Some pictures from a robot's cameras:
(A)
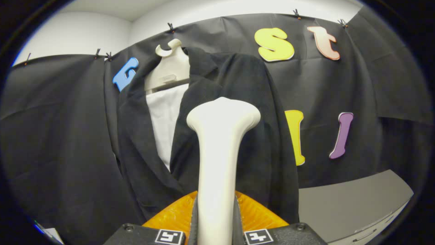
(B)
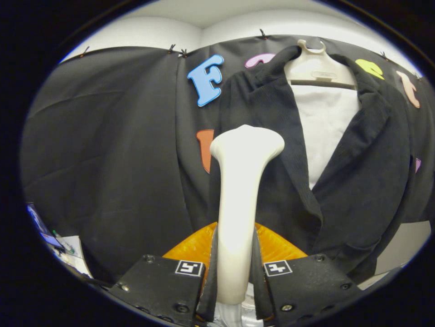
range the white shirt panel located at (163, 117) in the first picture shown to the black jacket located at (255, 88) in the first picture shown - 7.6 inches
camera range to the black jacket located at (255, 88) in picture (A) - 10.3 inches
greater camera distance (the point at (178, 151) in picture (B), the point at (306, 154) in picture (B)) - the point at (178, 151) in picture (B)
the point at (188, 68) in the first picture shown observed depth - 11.9 inches
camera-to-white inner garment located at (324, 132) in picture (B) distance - 6.6 inches
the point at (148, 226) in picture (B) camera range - 30.6 inches
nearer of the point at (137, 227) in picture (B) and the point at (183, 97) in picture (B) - the point at (137, 227) in picture (B)
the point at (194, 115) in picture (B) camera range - 34.3 inches
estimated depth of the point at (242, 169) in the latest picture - 5.3 inches
